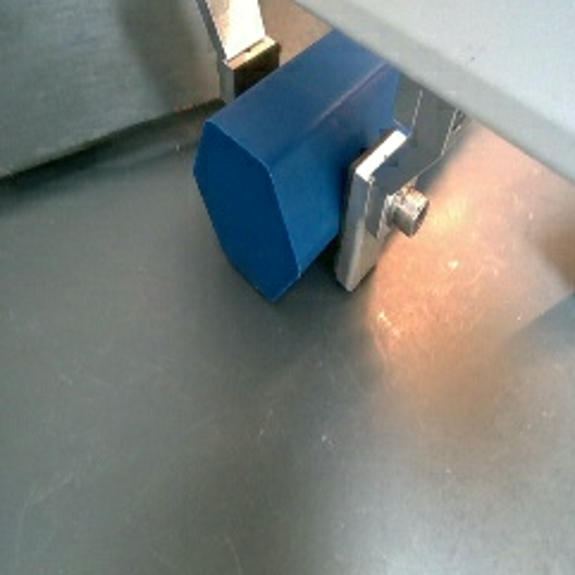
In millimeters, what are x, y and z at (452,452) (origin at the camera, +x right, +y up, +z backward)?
(48, -36, -110)

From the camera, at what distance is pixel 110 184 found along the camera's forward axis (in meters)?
0.163

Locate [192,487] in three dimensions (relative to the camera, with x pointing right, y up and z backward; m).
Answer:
(-0.027, -0.042, -0.104)

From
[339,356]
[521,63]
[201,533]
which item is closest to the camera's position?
[521,63]

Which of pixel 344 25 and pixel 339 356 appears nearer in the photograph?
pixel 344 25

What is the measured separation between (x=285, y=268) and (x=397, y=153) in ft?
0.147

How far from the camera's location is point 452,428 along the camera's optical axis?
114 millimetres

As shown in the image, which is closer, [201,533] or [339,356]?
[201,533]

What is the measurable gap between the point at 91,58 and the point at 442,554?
191 millimetres

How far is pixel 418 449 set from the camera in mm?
111

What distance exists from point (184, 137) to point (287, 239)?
91 millimetres

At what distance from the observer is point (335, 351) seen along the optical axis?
0.125m

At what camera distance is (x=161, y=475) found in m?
0.105

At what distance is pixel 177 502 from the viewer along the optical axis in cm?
10.2

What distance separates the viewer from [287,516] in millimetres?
101

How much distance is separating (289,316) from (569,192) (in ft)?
0.439

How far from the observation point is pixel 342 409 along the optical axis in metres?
0.116

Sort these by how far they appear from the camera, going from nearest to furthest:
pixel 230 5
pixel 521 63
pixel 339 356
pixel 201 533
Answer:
pixel 521 63 < pixel 201 533 < pixel 339 356 < pixel 230 5

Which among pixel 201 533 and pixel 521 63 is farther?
pixel 201 533

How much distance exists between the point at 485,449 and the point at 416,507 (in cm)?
2.6

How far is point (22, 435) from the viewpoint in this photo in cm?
10.9

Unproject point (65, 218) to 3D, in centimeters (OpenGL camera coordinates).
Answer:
(-9.3, 2.2, -15.3)

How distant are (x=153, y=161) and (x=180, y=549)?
4.99 inches
